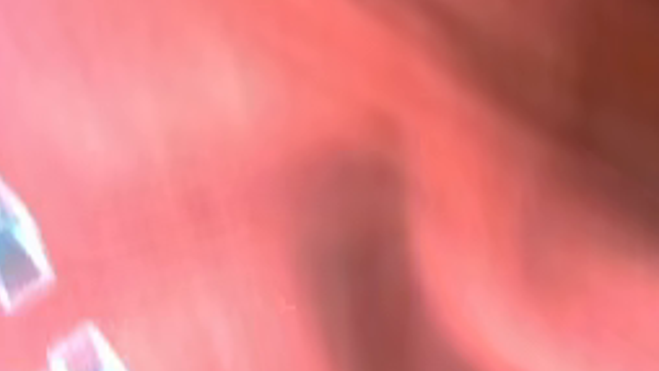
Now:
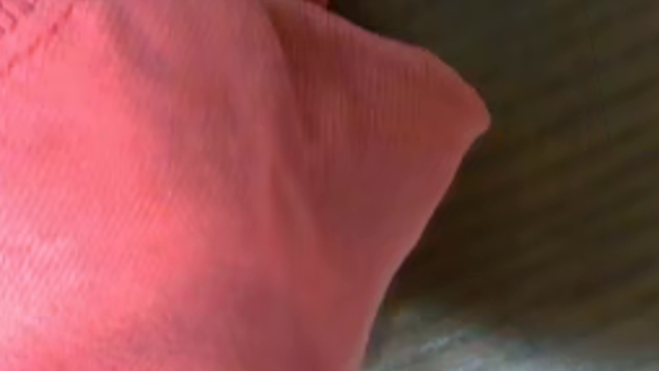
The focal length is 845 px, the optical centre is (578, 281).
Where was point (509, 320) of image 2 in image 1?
out of view
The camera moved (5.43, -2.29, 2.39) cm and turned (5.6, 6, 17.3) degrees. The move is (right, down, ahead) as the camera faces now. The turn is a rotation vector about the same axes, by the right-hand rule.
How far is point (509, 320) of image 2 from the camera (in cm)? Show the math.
In image 1: out of view, so can't triangulate
Depth by eye ≈ 14.2 cm
